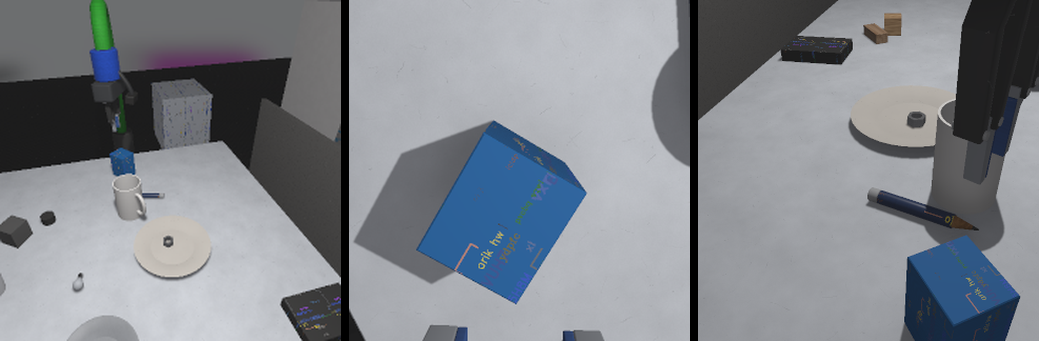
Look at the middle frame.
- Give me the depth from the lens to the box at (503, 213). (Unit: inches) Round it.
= 7
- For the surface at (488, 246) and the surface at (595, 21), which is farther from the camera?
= surface at (595, 21)
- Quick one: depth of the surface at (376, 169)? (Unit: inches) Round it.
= 11
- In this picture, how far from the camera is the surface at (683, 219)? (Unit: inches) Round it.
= 11
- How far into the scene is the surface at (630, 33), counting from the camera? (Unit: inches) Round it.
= 10
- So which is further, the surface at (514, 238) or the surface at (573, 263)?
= surface at (573, 263)
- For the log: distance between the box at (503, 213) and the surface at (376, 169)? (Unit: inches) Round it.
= 5
